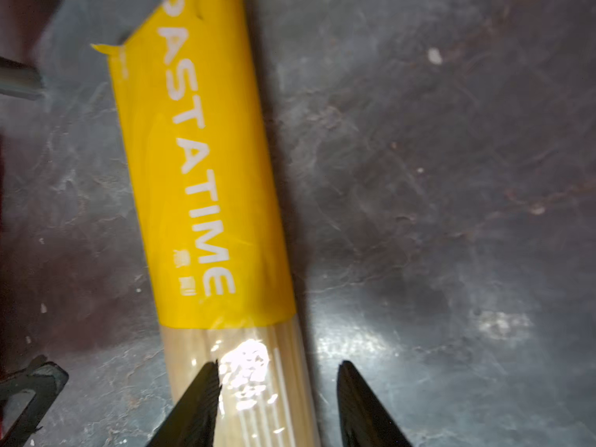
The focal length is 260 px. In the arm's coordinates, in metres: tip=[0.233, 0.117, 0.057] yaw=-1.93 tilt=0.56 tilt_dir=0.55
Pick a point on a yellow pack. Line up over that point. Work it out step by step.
Yellow pack: at (183, 72)
Spot straight below the gripper: (304, 330)
Offset right in the image ≈ -0.050 m
Offset up in the image ≈ 0.110 m
Image right, in the arm's axes = (cos(yaw), sin(yaw)) = (cos(-1.93), sin(-1.93)) = (-0.352, -0.936)
Image up, in the arm's axes = (-sin(yaw), cos(yaw)) = (0.936, -0.352)
Move = offset right · image right + offset up · image up = -0.050 · (-0.352, -0.936) + 0.110 · (0.936, -0.352) = (0.121, 0.008) m
New position = tip + move = (0.233, 0.117) + (0.121, 0.008) = (0.354, 0.125) m
Distance to move = √(0.121² + 0.008²) = 0.121 m
Lined up already (within 0.02 m)? 0.121 ≥ 0.02, so no
